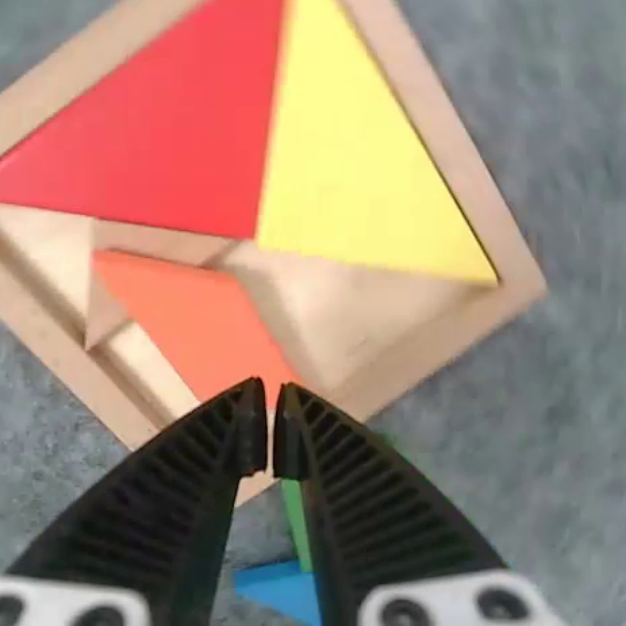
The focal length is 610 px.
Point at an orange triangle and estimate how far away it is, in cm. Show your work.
Location: (198, 314)
Endpoints: (159, 350), (240, 284)
Span in the image = √((240 − 159)² + (350 − 284)²) = 104 px
True span ≈ 2.7 cm
Distance = focal length × true span / span in the image = 610 × 2.7 / 104 = 15.8 cm
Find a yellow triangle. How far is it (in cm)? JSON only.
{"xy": [353, 189], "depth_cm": 15.6}
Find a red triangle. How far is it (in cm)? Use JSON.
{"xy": [158, 146], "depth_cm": 14.3}
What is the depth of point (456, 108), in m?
0.16
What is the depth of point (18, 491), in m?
0.17
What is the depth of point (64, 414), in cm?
17.0
